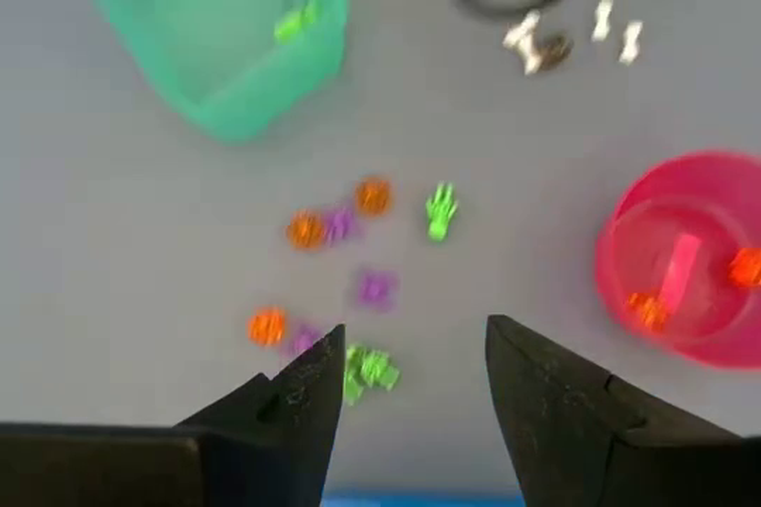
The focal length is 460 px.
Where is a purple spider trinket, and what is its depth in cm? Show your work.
Pixel: (378, 282)
Edge pixels: (374, 307), (379, 270)
Size in pixels = sqrt((379 - 374)^2 + (307 - 270)^2) = 37 px
Actual size ≈ 2.4 cm
Depth = focal length * actual size / size in pixels = 460 * 2.4 / 37 = 29.8 cm
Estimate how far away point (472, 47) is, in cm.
32.1
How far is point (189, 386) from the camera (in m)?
0.294
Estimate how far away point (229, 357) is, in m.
0.296
